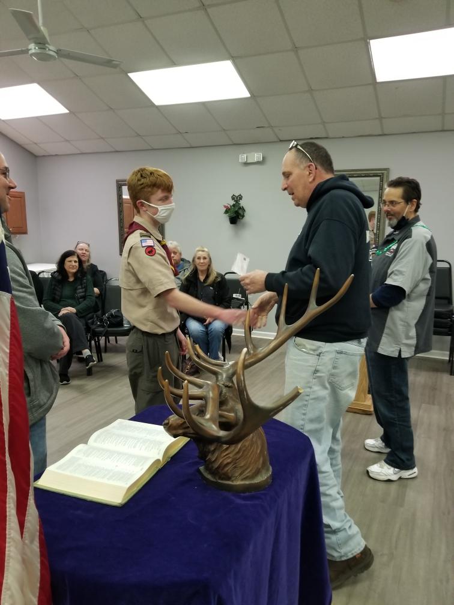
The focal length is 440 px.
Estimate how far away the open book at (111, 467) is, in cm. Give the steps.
Edges: (35, 485), (187, 440)
Real size ≈ 39.6 cm
Apparent size = √((187 - 35)² + (485 - 440)²) = 159 px
Distance from the camera = focal length × real size / apparent size = 440 × 39.6 / 159 = 109.6 cm
